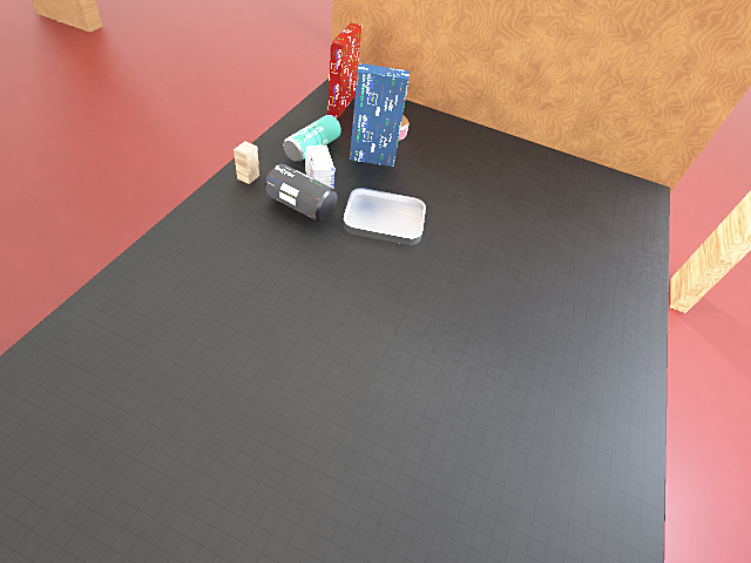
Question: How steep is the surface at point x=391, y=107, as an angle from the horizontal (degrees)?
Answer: 90

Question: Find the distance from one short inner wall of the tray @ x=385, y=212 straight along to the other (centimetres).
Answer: 14.0

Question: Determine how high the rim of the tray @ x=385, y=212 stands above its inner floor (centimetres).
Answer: 1.3

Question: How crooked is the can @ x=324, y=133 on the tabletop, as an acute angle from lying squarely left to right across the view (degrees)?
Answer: 55

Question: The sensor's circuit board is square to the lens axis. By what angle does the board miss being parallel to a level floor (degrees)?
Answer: 41

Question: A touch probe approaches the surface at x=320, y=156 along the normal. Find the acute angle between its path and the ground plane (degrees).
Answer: 90

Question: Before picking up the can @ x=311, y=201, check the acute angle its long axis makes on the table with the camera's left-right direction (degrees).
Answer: 31

